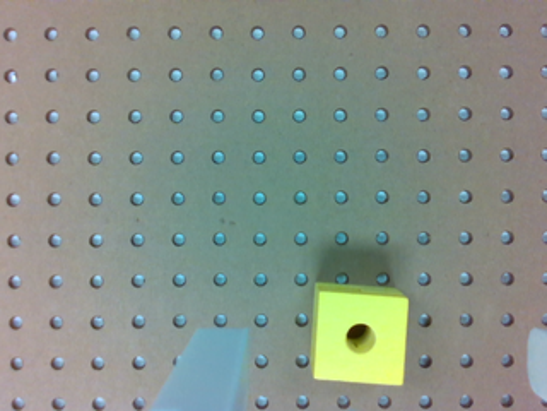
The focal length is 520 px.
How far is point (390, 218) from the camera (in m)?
0.324
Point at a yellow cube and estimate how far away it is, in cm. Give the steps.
Position in the image: (359, 321)
Opposite edges: (356, 381), (362, 287)
Size in pixels = √((362 - 356)² + (381 - 287)²) = 94 px
Actual size ≈ 5.2 cm
Distance = focal length · actual size / size in pixels = 520 · 5.2 / 94 = 28.8 cm
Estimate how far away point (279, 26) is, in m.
0.322
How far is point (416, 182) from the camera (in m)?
0.324
